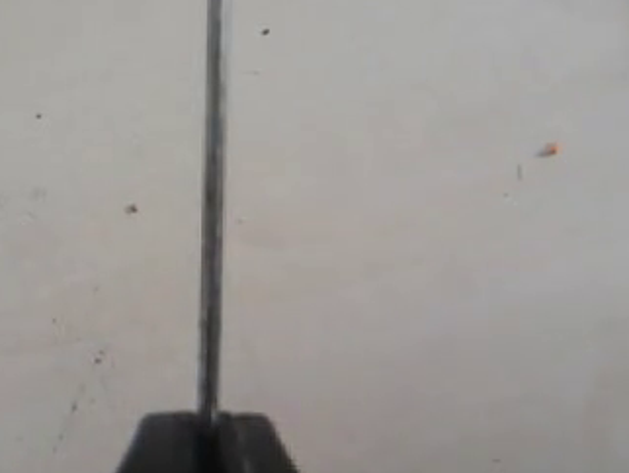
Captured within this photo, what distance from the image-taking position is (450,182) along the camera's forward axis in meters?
0.23

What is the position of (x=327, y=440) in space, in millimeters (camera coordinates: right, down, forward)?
(3, 47, 224)

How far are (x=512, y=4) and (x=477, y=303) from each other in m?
0.07

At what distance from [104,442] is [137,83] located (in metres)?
0.08

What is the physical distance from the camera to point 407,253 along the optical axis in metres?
0.23

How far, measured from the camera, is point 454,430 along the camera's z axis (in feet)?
0.75

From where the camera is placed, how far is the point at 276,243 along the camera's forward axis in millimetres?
223

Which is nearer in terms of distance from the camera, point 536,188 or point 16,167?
point 16,167

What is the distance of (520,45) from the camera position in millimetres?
233

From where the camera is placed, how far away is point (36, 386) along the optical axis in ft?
0.70

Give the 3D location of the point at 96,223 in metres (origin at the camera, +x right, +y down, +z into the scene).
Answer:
(-0.050, -0.003, 0.216)

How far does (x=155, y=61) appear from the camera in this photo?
0.22 metres

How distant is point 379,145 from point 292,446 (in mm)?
73

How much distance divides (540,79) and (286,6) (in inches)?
2.44

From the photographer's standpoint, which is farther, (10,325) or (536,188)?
(536,188)

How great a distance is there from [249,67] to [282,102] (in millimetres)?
11

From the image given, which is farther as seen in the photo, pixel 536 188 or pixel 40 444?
pixel 536 188

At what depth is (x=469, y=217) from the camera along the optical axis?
0.23m

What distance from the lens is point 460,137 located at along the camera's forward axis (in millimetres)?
230

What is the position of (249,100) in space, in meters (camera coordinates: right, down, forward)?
(-0.015, -0.032, 0.222)

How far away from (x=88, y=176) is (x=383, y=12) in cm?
7.9
